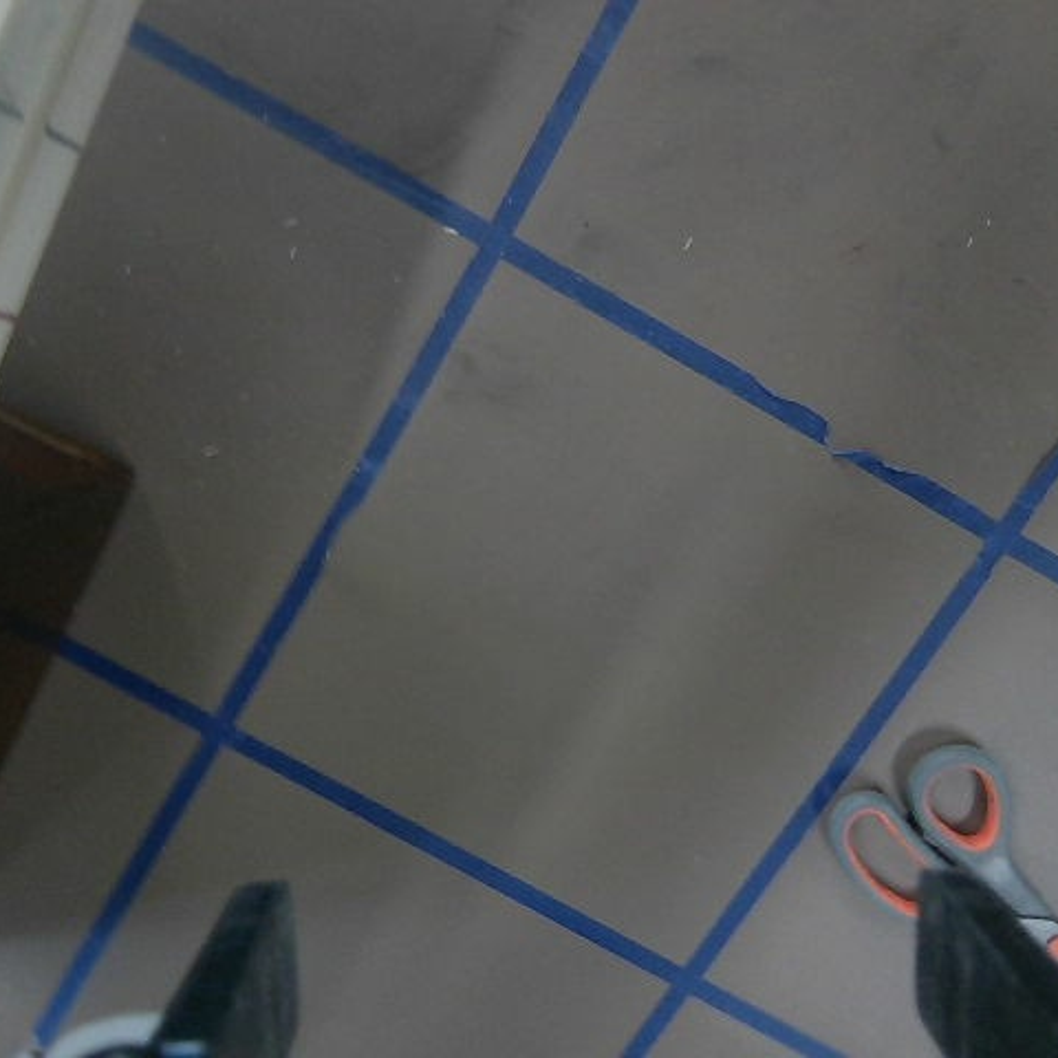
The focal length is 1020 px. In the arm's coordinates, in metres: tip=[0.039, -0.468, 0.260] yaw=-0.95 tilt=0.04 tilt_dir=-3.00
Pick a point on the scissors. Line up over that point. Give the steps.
Scissors: pixel (937, 843)
Spot straight below the gripper: (569, 578)
Error right in the image ≈ 0.157 m
Error up in the image ≈ -0.119 m
Image right, in the arm's axes = (cos(yaw), sin(yaw)) = (cos(-0.95), sin(-0.95)) = (0.582, -0.813)
Image up, in the arm's axes = (-sin(yaw), cos(yaw)) = (0.813, 0.582)
Move = error right * image right + error up * image up = 0.157 * (0.582, -0.813) + (-0.119) * (0.813, 0.582) = (-0.005, -0.197) m
New position = tip + move = (0.039, -0.468) + (-0.005, -0.197) = (0.034, -0.665) m
Distance to move = sqrt((-0.005)^2 + (-0.197)^2) = 0.197 m
Already lined up (within 0.02 m)? 0.197 >= 0.02, so no
